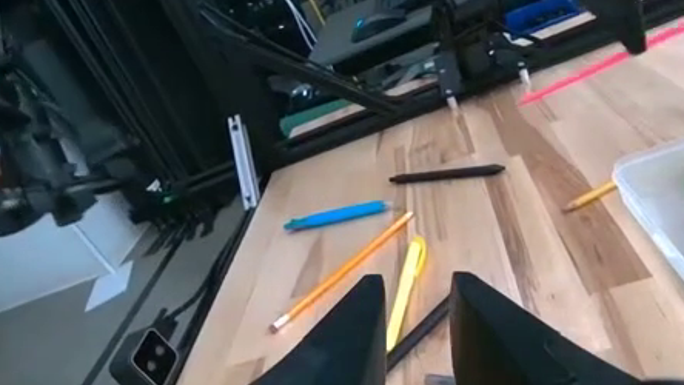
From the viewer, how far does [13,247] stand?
10.618 feet

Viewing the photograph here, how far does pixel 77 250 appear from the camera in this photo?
3209 millimetres

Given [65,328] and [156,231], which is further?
[156,231]

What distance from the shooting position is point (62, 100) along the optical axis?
0.795 metres

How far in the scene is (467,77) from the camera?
735 mm

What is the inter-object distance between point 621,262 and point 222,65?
1.975 feet

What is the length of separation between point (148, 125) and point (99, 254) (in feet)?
3.022

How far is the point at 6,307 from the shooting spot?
3489 millimetres

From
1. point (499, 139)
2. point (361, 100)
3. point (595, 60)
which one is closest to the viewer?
point (499, 139)

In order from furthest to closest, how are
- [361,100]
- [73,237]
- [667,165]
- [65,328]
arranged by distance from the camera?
[73,237] → [65,328] → [361,100] → [667,165]

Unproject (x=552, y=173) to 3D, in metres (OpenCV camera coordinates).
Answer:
(0.206, -0.019, 0.479)

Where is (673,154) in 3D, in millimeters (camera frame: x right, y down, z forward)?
(257, -29, 371)

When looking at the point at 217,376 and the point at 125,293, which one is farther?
the point at 125,293

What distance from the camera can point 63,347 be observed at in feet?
8.727

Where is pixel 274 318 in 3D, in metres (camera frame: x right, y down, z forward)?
(-0.063, 0.120, 0.477)

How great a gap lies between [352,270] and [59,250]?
3.287 metres

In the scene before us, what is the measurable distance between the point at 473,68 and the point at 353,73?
42.6 cm

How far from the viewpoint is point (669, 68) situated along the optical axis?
0.553 m

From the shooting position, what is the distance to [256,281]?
55.1 cm

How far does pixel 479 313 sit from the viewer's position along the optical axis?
80 mm

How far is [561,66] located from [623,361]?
0.507 meters

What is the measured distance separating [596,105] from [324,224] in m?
0.341

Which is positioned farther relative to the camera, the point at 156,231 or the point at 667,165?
the point at 156,231
